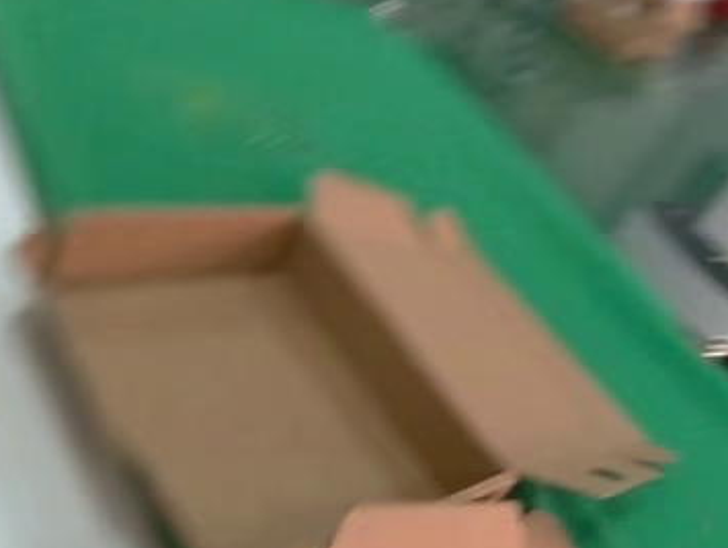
Q1. Say the depth of the bare tray near 226,384. Round it.
A1. 0.49 m

Q2. Is the camera closer to pixel 423,5 than to pixel 173,483?
A2. no

Q3. does pixel 259,528 exceed 0.18 m in distance from the camera
A3. yes

Q4. Say which is more distant from the camera: pixel 107,138 or pixel 646,210.
A4. pixel 646,210

Q5. Find out if pixel 640,140 is farther than 9 m from the camera
A5. no

Q6. How far does the camera sit from pixel 530,167? Round it.
A6. 0.96 m

